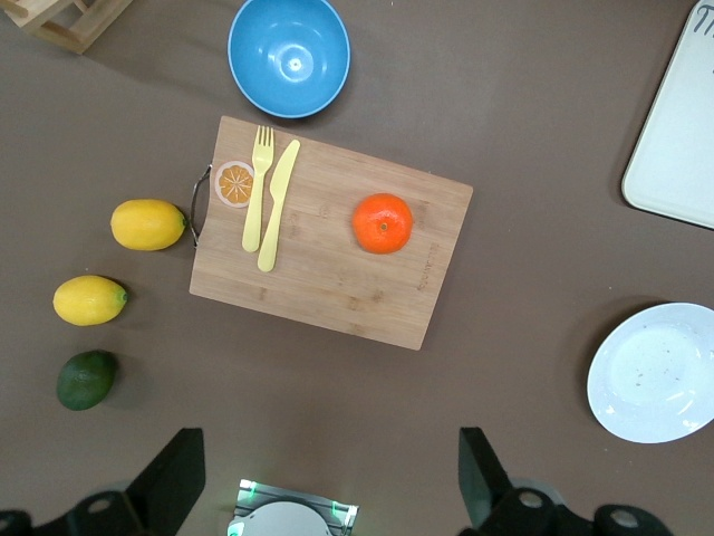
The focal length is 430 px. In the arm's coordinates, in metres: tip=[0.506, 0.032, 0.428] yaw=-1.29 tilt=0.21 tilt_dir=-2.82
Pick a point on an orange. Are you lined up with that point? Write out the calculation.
Orange: pixel (383, 220)
Spot straight below the gripper: (349, 226)
Gap right in the picture ≈ 0.041 m
Gap up in the picture ≈ 0.017 m
Picture right, in the arm's axes = (cos(yaw), sin(yaw)) = (cos(-1.29), sin(-1.29)) = (0.277, -0.961)
Picture up, in the arm's axes = (-sin(yaw), cos(yaw)) = (0.961, 0.277)
Move = gap right * picture right + gap up * picture up = 0.041 * (0.277, -0.961) + 0.017 * (0.961, 0.277) = (0.028, -0.035) m
Goal = tip + move = (0.506, 0.032) + (0.028, -0.035) = (0.534, -0.003) m
Length of the move = sqrt(0.028^2 + (-0.035)^2) = 0.045 m
Lined up (within 0.02 m)? 0.045 >= 0.02, so no
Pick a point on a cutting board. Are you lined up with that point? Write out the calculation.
Cutting board: pixel (326, 284)
Spot straight below the gripper: (349, 226)
Gap right in the picture ≈ -0.033 m
Gap up in the picture ≈ -0.078 m
Picture right, in the arm's axes = (cos(yaw), sin(yaw)) = (cos(-1.29), sin(-1.29)) = (0.277, -0.961)
Picture up, in the arm's axes = (-sin(yaw), cos(yaw)) = (0.961, 0.277)
Move = gap right * picture right + gap up * picture up = -0.033 * (0.277, -0.961) + (-0.078) * (0.961, 0.277) = (-0.084, 0.010) m
Goal = tip + move = (0.506, 0.032) + (-0.084, 0.010) = (0.422, 0.042) m
Length of the move = sqrt((-0.084)^2 + 0.010^2) = 0.085 m
Lined up (within 0.02 m)? 0.085 >= 0.02, so no
